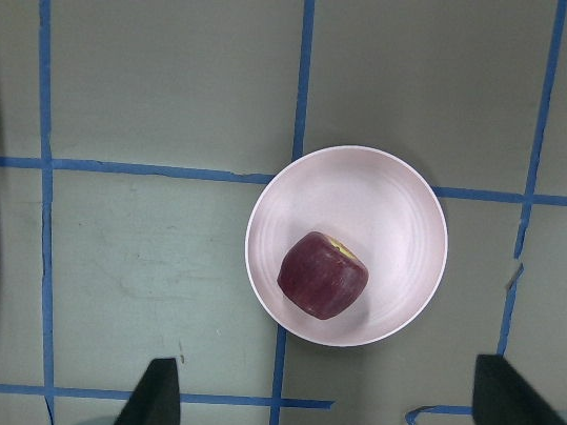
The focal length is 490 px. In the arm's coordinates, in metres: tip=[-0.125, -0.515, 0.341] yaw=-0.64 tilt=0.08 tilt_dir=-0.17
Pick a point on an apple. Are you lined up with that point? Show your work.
Apple: at (324, 278)
Where the gripper would land: (284, 232)
Offset right in the picture ≈ 0.031 m
Offset up in the picture ≈ -0.030 m
Picture right, in the arm's axes = (cos(yaw), sin(yaw)) = (cos(-0.64), sin(-0.64)) = (0.802, -0.597)
Picture up, in the arm's axes = (-sin(yaw), cos(yaw)) = (0.597, 0.802)
Move = offset right × picture right + offset up × picture up = 0.031 × (0.802, -0.597) + (-0.030) × (0.597, 0.802) = (0.007, -0.043) m
Target = tip + move = (-0.125, -0.515) + (0.007, -0.043) = (-0.118, -0.558) m
Distance to move = √(0.007² + (-0.043)²) = 0.044 m
Lined up (within 0.02 m)? 0.044 ≥ 0.02, so no
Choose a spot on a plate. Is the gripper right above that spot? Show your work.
Plate: at (355, 194)
Where the gripper would land: (284, 232)
Offset right in the picture ≈ 0.071 m
Offset up in the picture ≈ 0.038 m
Picture right, in the arm's axes = (cos(yaw), sin(yaw)) = (cos(-0.64), sin(-0.64)) = (0.802, -0.597)
Picture up, in the arm's axes = (-sin(yaw), cos(yaw)) = (0.597, 0.802)
Move = offset right × picture right + offset up × picture up = 0.071 × (0.802, -0.597) + 0.038 × (0.597, 0.802) = (0.080, -0.012) m
Target = tip + move = (-0.125, -0.515) + (0.080, -0.012) = (-0.045, -0.527) m
Distance to move = √(0.080² + (-0.012)²) = 0.081 m
Lined up (within 0.02 m)? 0.081 ≥ 0.02, so no
